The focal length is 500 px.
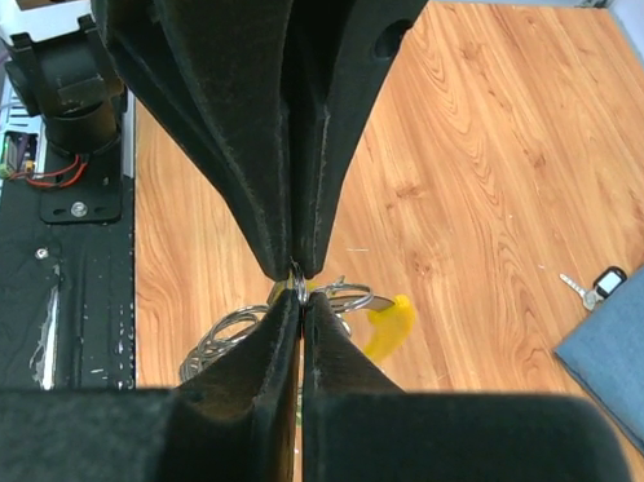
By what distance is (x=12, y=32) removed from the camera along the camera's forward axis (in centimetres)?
35.6

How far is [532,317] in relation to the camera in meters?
0.504

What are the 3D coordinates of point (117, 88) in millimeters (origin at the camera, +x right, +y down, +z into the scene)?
(-171, -128, 419)

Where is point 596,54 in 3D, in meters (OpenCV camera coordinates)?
(0.405, -0.274, 0.729)

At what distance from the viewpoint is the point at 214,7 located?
6.6cm

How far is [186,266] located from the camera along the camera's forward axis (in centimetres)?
46.8

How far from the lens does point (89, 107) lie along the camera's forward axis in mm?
445

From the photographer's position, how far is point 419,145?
0.586 meters

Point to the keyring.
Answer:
(221,327)

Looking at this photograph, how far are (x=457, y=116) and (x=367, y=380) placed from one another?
58.6 cm

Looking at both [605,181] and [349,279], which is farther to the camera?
[605,181]

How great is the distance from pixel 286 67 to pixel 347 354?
0.183ft

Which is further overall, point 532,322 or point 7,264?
point 532,322

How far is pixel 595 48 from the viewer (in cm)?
73.5

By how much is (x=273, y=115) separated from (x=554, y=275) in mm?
510

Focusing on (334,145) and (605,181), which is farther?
(605,181)

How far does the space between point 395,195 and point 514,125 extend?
20.5 cm

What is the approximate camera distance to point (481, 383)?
0.462m
